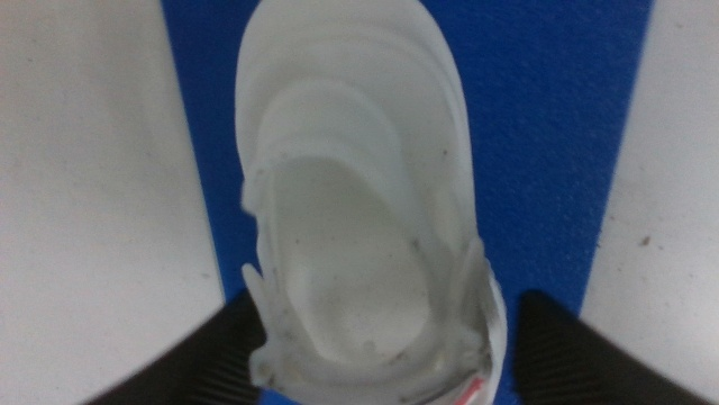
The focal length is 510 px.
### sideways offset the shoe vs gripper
Left by 0.9 cm.

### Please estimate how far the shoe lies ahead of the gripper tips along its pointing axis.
1.8 cm.

